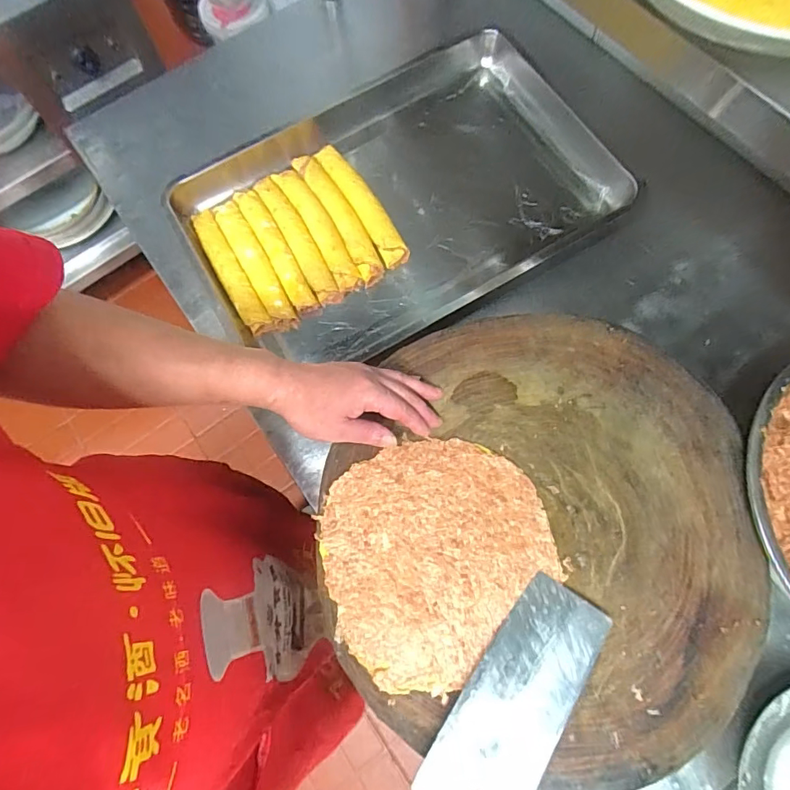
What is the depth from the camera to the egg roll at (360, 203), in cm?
68.9
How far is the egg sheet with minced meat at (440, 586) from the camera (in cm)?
45.3
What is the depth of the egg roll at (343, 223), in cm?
68.1
